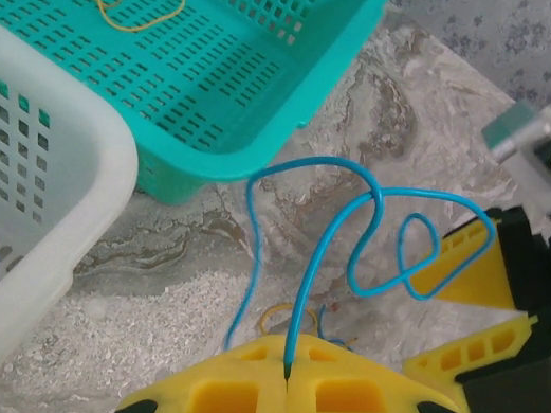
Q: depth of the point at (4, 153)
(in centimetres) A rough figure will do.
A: 20
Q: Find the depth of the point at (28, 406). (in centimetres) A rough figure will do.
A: 20
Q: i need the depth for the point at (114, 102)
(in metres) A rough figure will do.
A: 0.17
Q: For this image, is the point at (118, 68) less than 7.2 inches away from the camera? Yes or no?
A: no
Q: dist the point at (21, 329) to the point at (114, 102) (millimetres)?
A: 95
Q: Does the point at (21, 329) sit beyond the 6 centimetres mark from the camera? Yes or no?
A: yes
